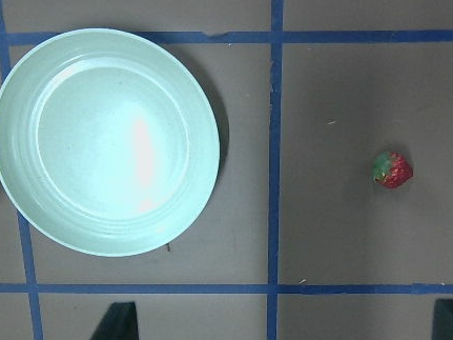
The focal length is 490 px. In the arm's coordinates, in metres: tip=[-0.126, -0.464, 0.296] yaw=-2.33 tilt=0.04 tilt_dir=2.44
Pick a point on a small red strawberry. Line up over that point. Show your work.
Small red strawberry: at (393, 171)
Going straight down, the gripper lands at: (268, 152)
Error right in the picture: about 0.106 m
Error up in the picture: about -0.012 m
Picture right, in the arm's axes = (cos(yaw), sin(yaw)) = (cos(-2.33), sin(-2.33)) = (-0.688, -0.725)
Picture up, in the arm's axes = (-sin(yaw), cos(yaw)) = (0.725, -0.688)
Move = error right * picture right + error up * picture up = 0.106 * (-0.688, -0.725) + (-0.012) * (0.725, -0.688) = (-0.082, -0.069) m
New position = tip + move = (-0.126, -0.464) + (-0.082, -0.069) = (-0.208, -0.533) m
Distance to move = sqrt((-0.082)^2 + (-0.069)^2) = 0.107 m
Lined up to begin with (within 0.02 m)? 0.107 >= 0.02, so no
